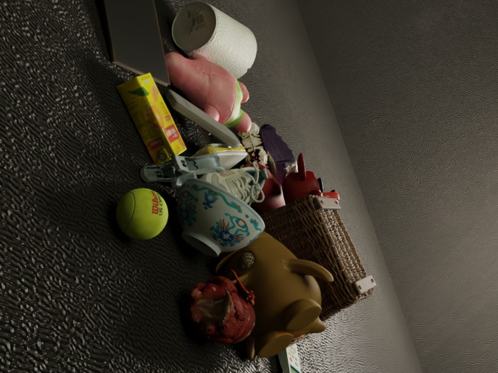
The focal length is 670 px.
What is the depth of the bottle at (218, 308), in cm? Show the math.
Opposite edges: (234, 273), (234, 344)
Actual span ≈ 10.0 cm
Span in the image = 344 - 273 = 71 px
Distance from the camera = focal length * actual span / span in the image = 670 * 10.0 / 71 = 94.4 cm
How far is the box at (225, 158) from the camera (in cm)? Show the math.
Opposite edges: (194, 153), (245, 158)
Actual span ≈ 9.3 cm
Span in the image = sqrt((245 - 194)^2 + (158 - 153)^2) = 51 px
Distance from the camera = focal length * actual span / span in the image = 670 * 9.3 / 51 = 122.2 cm
